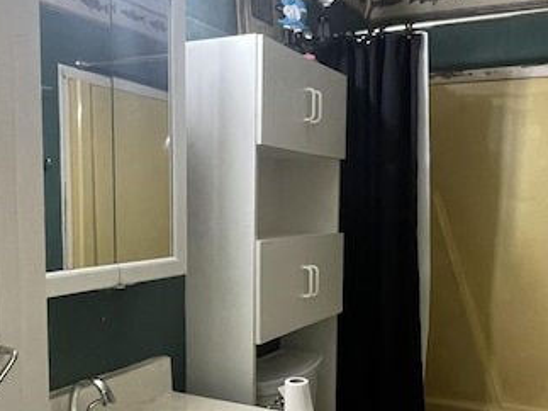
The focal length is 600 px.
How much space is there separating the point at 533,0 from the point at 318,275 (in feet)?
5.44

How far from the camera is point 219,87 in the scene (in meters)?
1.69

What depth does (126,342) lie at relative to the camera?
1.58 meters

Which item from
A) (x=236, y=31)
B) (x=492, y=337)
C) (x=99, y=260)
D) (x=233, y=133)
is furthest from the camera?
(x=492, y=337)

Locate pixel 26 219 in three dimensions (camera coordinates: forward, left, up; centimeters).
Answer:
(67, 27, -2)

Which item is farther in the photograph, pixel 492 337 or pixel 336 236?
pixel 492 337

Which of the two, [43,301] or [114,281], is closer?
[43,301]

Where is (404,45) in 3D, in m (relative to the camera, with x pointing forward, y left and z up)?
(2.27, -0.49, 0.59)

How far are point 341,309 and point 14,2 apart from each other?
67.6 inches

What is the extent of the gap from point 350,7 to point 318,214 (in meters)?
1.14

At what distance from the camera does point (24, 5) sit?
0.67m

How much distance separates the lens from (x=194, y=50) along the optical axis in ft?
5.65

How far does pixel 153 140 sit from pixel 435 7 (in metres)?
1.89

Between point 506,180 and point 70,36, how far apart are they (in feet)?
7.02

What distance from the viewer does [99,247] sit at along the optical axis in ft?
4.34

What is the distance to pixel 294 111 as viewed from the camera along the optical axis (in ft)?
5.92

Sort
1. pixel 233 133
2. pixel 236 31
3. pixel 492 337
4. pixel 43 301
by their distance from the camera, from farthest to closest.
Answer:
pixel 492 337 > pixel 236 31 > pixel 233 133 > pixel 43 301

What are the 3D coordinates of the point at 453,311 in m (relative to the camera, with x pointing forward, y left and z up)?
(2.90, -0.88, -0.52)

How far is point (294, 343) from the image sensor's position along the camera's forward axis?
2.22 m

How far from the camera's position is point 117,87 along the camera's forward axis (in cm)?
140

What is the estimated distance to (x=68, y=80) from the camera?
129 cm

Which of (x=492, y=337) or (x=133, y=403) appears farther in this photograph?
(x=492, y=337)

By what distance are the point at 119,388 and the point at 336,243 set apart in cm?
90
